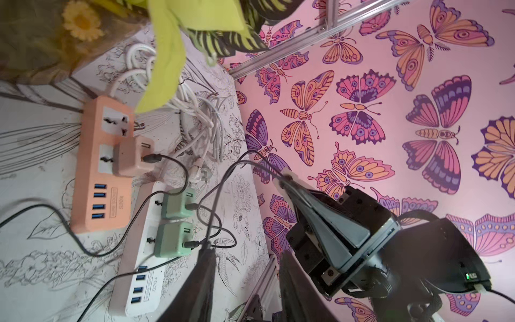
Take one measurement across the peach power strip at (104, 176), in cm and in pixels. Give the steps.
Real size ≈ 15.9 cm
Edges: (99, 230), (113, 99)
Apparent size = sqrt((113 - 99)^2 + (230 - 99)^2) = 132 px
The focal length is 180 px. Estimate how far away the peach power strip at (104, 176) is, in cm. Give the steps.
Distance = focal length * real size / apparent size = 180 * 15.9 / 132 = 21.7 cm
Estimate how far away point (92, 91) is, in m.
0.256
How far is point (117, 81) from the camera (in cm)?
27.9
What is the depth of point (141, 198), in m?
0.272
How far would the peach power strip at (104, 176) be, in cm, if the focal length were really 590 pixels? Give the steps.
Distance = focal length * real size / apparent size = 590 * 15.9 / 132 = 71.1 cm
